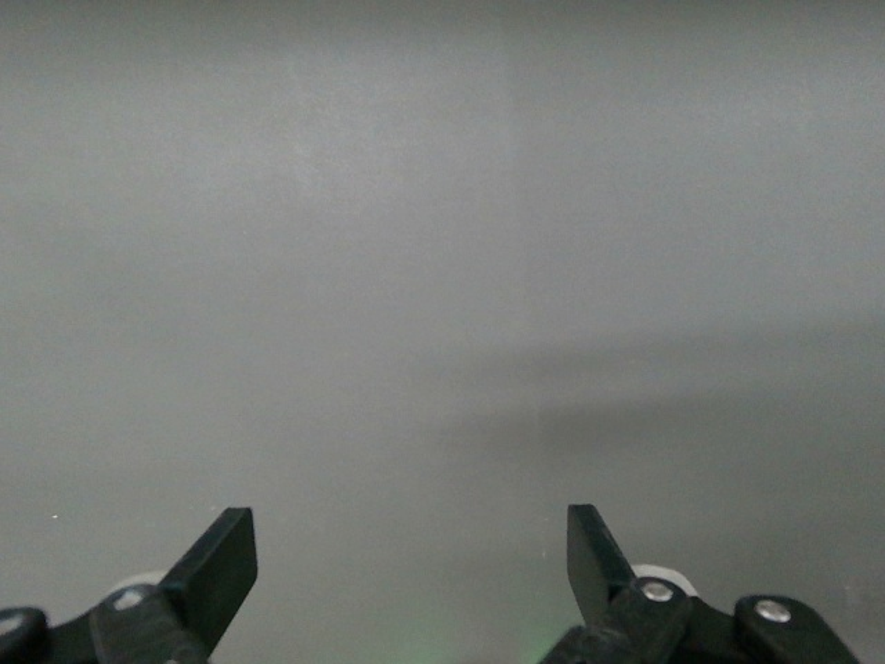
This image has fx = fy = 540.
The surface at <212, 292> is 0mm above the table.
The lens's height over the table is 556mm.
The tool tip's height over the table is 408mm.
